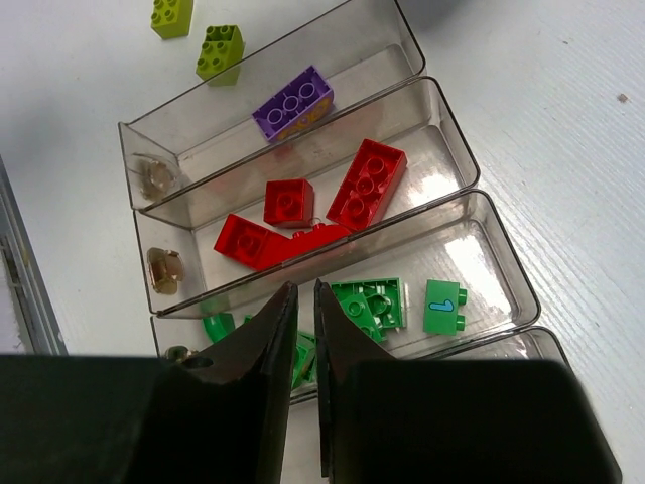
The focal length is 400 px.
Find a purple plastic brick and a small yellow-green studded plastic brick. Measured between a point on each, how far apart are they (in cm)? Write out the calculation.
Purple plastic brick: pixel (303, 101), depth ~ 31.3 cm
Small yellow-green studded plastic brick: pixel (173, 14), depth ~ 37.9 cm
Difference across the image ~ 17.0 cm
Depth difference = 37.9 - 31.3 = 6.6 cm
Straight-line distance = sqrt(difference across the image**2 + depth difference**2) = sqrt(17.0**2 + 6.6**2) = 18.2 cm
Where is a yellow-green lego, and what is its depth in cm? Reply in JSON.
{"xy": [223, 47], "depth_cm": 34.7}
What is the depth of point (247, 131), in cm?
34.8
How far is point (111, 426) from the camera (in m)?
0.037
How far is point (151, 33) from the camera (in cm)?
41.3
